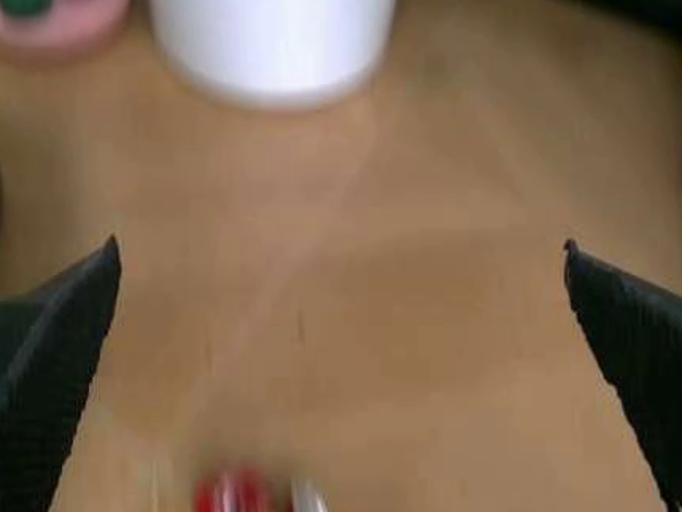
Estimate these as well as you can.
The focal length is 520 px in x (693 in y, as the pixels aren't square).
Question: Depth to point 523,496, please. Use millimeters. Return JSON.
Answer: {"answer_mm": 417}

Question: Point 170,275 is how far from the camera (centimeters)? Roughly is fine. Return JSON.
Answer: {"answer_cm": 48}

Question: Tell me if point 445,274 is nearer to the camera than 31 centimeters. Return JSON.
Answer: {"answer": false}

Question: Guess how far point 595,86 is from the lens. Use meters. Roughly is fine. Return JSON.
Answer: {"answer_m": 0.74}

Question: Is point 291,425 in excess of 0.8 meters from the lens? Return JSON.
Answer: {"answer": false}

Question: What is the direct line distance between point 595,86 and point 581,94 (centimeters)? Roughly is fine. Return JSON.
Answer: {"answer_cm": 3}

